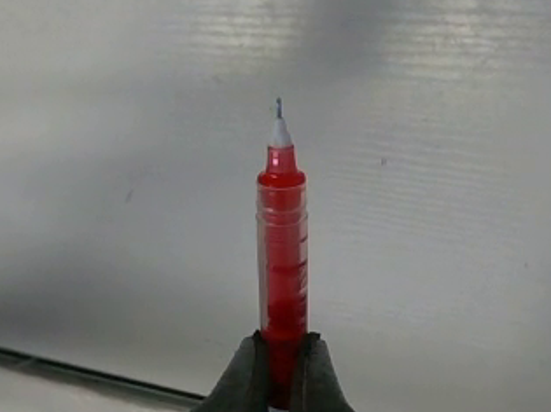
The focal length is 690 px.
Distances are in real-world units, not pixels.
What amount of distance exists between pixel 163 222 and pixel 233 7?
11.6 cm

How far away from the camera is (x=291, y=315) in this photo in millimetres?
138

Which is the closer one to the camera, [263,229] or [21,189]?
[263,229]

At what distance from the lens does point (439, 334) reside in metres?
0.308

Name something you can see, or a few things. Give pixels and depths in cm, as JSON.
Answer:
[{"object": "red pen", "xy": [282, 227], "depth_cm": 13.1}]

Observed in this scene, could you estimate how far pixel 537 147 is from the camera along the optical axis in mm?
276

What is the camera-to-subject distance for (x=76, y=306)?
0.413 metres

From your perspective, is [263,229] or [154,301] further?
[154,301]

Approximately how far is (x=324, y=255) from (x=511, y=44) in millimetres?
126

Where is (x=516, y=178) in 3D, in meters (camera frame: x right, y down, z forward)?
(0.100, -0.011, 0.282)

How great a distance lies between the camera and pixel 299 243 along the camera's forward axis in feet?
0.442

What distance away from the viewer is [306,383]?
0.359 ft

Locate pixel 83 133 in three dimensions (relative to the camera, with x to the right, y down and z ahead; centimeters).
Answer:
(-10.5, -3.9, 38.6)

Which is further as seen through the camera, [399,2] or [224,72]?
[224,72]

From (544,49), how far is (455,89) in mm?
38

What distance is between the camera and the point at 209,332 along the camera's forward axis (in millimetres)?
370

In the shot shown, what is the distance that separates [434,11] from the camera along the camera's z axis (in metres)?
0.286

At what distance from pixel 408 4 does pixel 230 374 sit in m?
0.218
